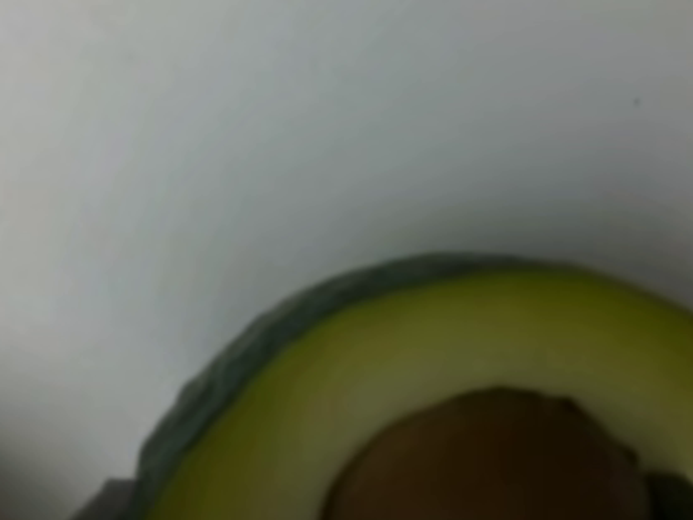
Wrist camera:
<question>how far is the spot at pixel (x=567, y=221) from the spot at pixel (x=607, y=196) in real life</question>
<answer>It's about 7 mm.</answer>
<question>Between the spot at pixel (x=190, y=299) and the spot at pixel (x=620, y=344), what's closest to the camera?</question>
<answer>Closer: the spot at pixel (x=620, y=344)</answer>
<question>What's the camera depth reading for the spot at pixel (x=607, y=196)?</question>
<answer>It's roughly 146 mm from the lens.</answer>
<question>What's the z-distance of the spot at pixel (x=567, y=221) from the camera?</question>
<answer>147 mm or so.</answer>
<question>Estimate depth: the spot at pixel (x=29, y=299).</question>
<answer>It's about 147 mm away.</answer>
